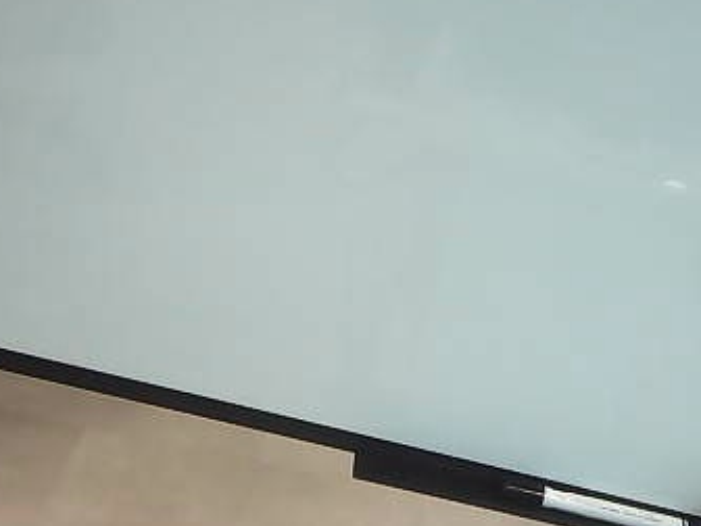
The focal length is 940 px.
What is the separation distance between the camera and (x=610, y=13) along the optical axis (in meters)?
0.52

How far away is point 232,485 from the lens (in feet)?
5.38

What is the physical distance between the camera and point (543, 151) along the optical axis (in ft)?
1.83

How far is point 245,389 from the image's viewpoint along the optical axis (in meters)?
0.64

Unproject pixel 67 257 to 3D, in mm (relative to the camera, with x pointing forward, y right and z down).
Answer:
(614, -177, -2)

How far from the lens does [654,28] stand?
524 millimetres

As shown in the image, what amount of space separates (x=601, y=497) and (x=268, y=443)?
1179 mm

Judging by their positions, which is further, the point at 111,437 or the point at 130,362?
the point at 111,437

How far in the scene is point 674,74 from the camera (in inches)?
21.00

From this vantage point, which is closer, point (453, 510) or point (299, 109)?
point (299, 109)

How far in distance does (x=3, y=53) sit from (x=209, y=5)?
12.1 centimetres

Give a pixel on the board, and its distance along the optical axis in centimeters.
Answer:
(464, 128), 55.7 centimeters

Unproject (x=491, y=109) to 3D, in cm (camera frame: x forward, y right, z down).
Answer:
(55.1, 8.1, -8.8)

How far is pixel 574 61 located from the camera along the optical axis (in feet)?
1.76

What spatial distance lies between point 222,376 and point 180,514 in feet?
3.23

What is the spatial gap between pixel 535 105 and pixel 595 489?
0.922ft

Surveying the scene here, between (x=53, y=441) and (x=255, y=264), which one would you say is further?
(x=53, y=441)

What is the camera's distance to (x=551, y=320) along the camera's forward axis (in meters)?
0.60
